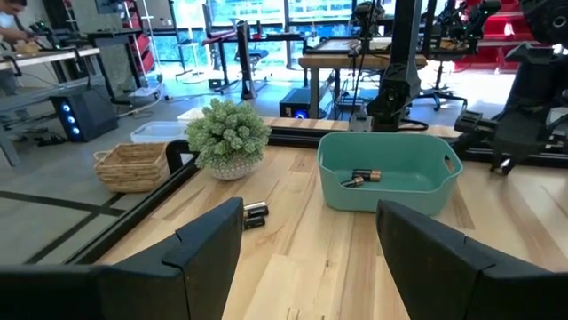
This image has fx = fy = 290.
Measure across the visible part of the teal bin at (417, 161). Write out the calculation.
Physical size ~ 18.5 cm
Opposite edges: (319, 169), (457, 176)
Size in the image = sqrt((457 - 319)**2 + (176 - 169)**2) = 138 px
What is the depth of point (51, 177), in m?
2.307
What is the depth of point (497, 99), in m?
3.121
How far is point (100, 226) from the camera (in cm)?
173.9
